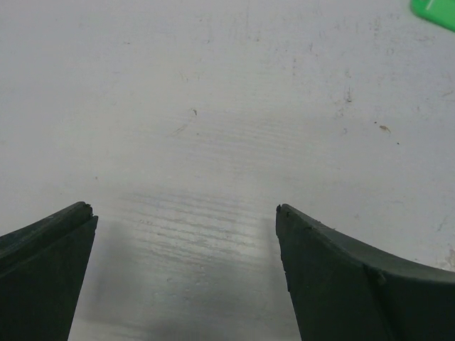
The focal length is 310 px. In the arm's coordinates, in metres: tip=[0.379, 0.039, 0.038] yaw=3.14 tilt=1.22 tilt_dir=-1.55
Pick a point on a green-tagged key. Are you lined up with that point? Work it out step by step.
Green-tagged key: at (441, 13)
Going straight down, the gripper lands at: (188, 220)
Offset right in the image ~ 0.165 m
Offset up in the image ~ 0.133 m
Image right, in the arm's axes = (cos(yaw), sin(yaw)) = (cos(3.14), sin(3.14)) = (-1.000, 0.002)
Image up, in the arm's axes = (-sin(yaw), cos(yaw)) = (-0.002, -1.000)
Move = offset right * image right + offset up * image up = 0.165 * (-1.000, 0.002) + 0.133 * (-0.002, -1.000) = (-0.165, -0.133) m
New position = tip + move = (0.379, 0.039) + (-0.165, -0.133) = (0.214, -0.094) m
Distance to move = sqrt((-0.165)**2 + (-0.133)**2) = 0.212 m
Lined up (within 0.02 m)? 0.212 >= 0.02, so no
